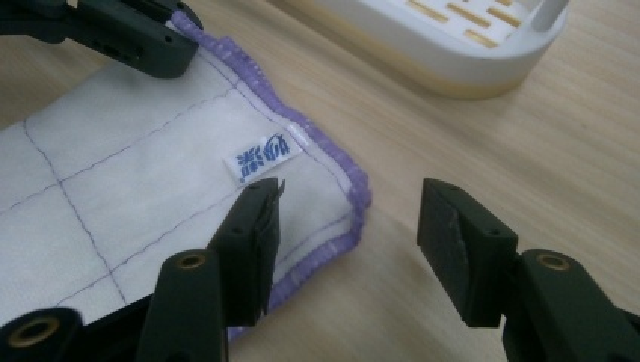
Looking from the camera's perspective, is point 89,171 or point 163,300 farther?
point 89,171

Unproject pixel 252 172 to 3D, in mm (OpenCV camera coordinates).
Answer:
(-24, -4, 120)

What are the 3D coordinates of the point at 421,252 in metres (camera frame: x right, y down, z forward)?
(0.038, 0.026, 0.122)

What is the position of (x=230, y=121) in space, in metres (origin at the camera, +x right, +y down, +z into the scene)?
(-0.036, -0.025, 0.134)

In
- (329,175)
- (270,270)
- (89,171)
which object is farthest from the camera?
(89,171)

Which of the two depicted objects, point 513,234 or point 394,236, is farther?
point 394,236

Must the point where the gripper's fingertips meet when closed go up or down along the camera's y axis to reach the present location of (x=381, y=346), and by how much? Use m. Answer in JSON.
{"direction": "down", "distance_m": 0.047}

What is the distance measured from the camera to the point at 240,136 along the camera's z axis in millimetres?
130

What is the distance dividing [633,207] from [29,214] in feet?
0.79

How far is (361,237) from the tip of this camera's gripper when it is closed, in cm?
1.8

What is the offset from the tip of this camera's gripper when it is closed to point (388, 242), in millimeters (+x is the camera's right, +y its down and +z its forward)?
(18, 14, 12)

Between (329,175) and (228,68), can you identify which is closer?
(329,175)

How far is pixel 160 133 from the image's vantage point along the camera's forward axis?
0.14 meters

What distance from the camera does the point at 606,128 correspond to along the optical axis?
0.14 meters

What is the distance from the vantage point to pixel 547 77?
14.7cm

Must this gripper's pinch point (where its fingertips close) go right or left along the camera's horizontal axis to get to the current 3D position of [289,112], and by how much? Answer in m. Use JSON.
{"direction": "left", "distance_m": 0.021}

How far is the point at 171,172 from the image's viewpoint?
0.13 m

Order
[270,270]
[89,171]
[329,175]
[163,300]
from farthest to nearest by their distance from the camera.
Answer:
[89,171] > [329,175] > [270,270] > [163,300]

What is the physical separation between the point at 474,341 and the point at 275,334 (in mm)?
68

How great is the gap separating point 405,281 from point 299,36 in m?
0.13

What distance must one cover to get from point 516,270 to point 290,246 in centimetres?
6.1

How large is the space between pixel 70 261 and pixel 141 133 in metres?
0.06

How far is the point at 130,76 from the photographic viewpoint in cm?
15.8

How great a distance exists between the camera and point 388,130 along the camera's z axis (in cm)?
14.2

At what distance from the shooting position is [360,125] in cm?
14.4

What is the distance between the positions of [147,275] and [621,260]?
0.543 ft

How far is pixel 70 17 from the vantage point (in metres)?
0.12
